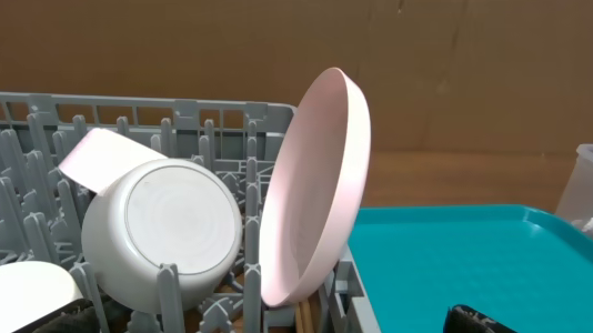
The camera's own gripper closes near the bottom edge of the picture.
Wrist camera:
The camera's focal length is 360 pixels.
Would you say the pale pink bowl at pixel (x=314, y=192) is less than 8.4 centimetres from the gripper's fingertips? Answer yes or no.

no

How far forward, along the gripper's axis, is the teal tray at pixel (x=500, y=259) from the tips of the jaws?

Around 24.5 centimetres forward.

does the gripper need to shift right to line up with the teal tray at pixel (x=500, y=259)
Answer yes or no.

yes

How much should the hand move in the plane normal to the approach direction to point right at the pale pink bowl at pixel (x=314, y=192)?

Move 3.4 centimetres right and 5.9 centimetres down.

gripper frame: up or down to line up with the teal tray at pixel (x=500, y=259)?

Go down.

